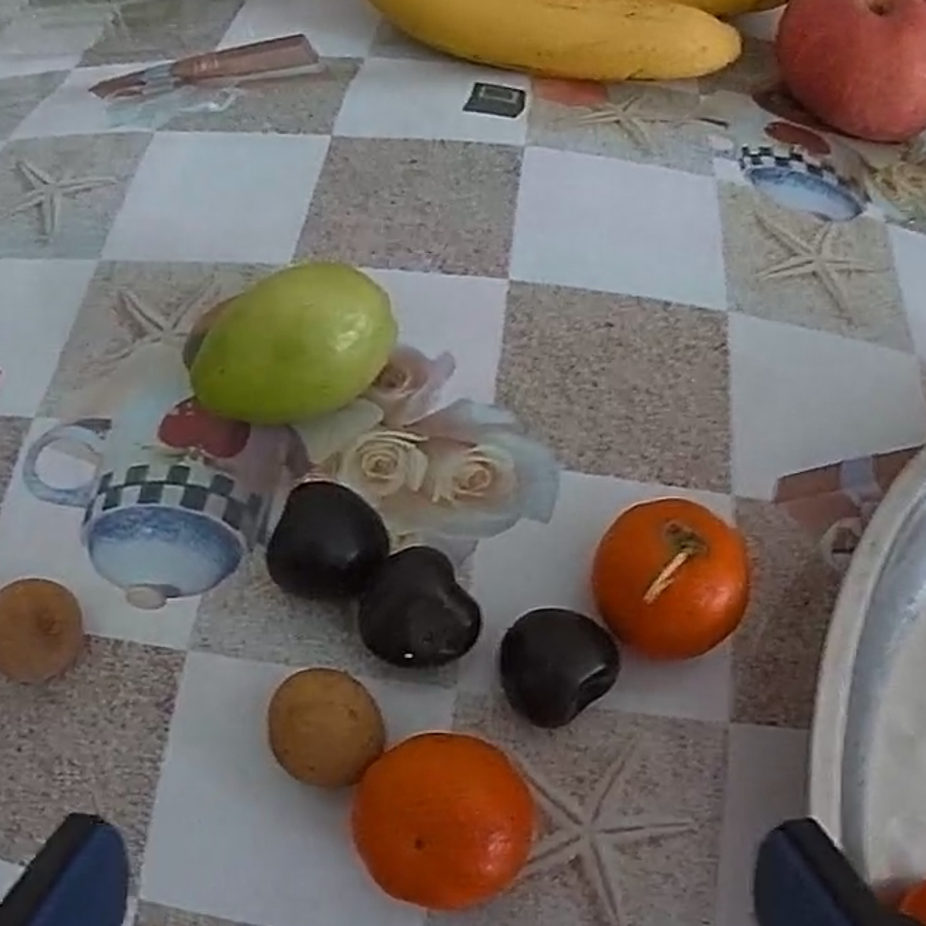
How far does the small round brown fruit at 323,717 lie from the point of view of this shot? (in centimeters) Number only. 17.3
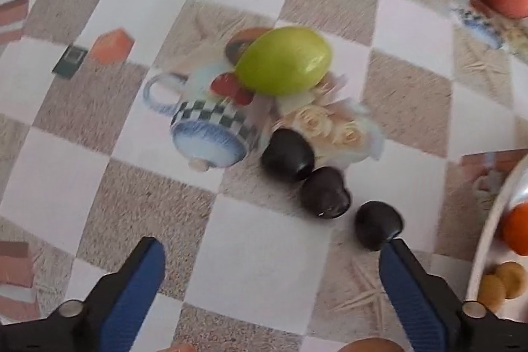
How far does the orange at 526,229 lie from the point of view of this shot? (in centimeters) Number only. 16.3
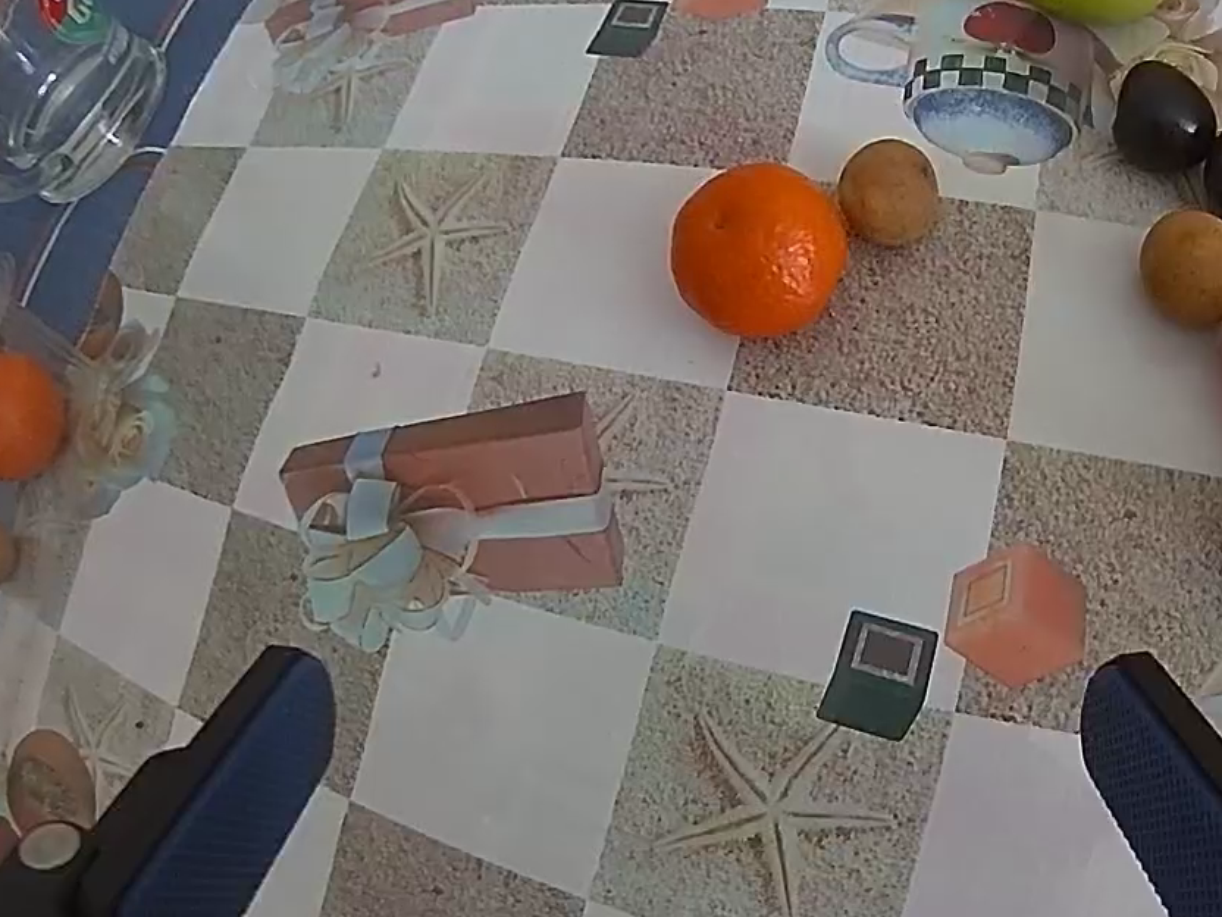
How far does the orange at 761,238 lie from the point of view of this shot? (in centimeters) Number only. 19.3
